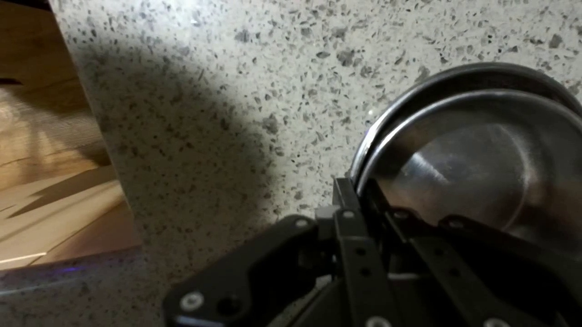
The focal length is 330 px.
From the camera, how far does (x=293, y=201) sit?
0.707 feet

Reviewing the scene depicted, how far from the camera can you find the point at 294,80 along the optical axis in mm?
196

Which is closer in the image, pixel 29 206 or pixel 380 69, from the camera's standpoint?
pixel 380 69

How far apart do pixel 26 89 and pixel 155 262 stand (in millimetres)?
1229

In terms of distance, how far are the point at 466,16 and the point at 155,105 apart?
18.5 centimetres

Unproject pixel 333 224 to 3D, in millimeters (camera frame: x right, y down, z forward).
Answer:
(15, 22, 123)

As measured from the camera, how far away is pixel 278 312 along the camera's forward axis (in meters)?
0.112

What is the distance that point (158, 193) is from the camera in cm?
22.1

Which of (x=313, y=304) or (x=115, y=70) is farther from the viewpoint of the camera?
(x=115, y=70)

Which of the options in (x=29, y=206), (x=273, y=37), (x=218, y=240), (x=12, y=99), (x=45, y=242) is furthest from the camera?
(x=12, y=99)

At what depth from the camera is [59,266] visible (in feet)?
0.825

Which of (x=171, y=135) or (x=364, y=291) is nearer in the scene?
(x=364, y=291)

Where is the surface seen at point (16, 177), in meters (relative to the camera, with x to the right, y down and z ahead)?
(-0.992, 0.047, 1.198)

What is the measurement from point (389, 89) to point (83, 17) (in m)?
0.183

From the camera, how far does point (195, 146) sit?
21.1 cm

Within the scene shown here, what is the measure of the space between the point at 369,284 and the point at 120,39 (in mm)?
196

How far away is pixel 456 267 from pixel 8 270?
0.315m

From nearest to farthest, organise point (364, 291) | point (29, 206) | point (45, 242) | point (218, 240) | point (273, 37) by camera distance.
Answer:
point (364, 291), point (273, 37), point (218, 240), point (45, 242), point (29, 206)

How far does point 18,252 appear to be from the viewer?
1.323 feet

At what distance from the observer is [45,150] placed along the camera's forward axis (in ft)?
3.827

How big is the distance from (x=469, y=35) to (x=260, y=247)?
0.539ft

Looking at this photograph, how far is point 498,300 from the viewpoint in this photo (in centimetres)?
7.6

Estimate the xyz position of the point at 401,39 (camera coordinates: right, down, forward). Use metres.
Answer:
(0.060, -0.070, 0.186)
